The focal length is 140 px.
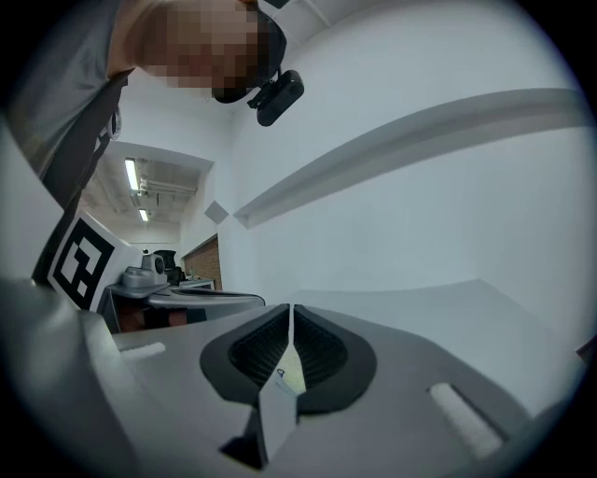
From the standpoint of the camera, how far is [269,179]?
3.165 feet

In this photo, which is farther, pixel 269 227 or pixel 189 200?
pixel 189 200

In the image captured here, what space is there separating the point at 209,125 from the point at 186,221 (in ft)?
12.025

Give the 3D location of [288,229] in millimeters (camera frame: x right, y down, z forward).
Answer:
(-58, -48, 1056)

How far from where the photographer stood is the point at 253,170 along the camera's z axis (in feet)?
3.659

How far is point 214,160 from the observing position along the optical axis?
1.366m

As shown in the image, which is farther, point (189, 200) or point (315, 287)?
point (189, 200)

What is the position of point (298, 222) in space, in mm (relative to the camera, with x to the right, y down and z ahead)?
(18, -91, 991)

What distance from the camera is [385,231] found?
0.621 meters

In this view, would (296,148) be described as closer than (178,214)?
Yes

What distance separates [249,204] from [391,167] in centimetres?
107.2

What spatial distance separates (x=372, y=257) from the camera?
66.3 centimetres

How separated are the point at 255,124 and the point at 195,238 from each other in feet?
9.099

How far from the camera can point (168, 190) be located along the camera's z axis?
2.590 meters

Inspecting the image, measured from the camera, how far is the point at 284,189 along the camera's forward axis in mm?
1002

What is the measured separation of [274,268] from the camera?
3.794ft

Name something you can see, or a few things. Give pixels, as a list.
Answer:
- box (291, 378)

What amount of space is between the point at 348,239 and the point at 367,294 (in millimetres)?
314
